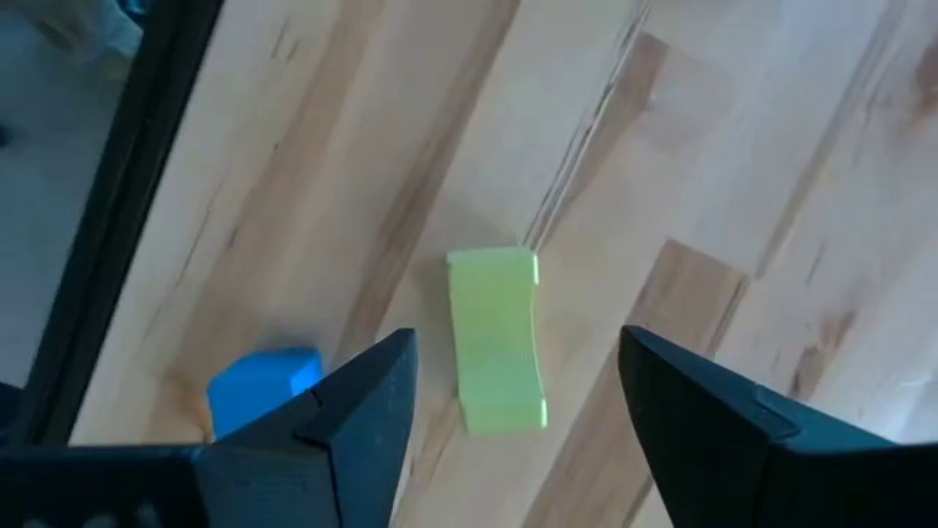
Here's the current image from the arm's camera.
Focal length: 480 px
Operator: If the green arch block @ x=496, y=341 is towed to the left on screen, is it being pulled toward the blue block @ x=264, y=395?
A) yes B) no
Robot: A
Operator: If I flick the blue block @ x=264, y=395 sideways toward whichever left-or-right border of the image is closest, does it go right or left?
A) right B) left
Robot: B
